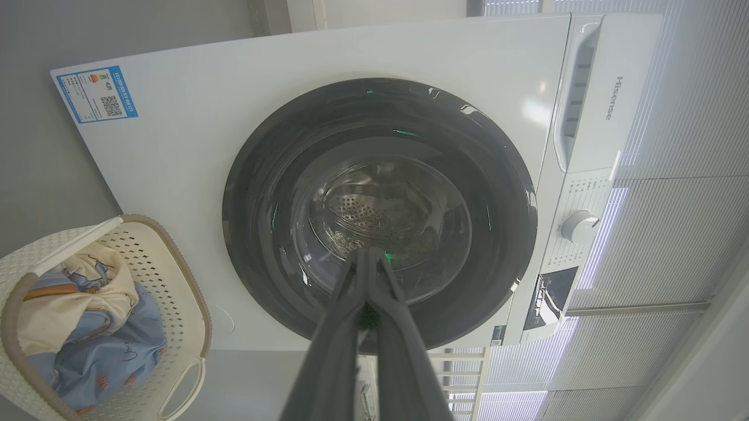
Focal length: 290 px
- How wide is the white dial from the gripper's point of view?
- 4.8 centimetres.
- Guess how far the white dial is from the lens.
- 42.6 centimetres.
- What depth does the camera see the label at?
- 37.8 centimetres.
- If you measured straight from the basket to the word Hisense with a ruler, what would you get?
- 67.5 centimetres.
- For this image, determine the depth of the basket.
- 46.0 centimetres.
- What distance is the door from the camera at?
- 49.0 centimetres.
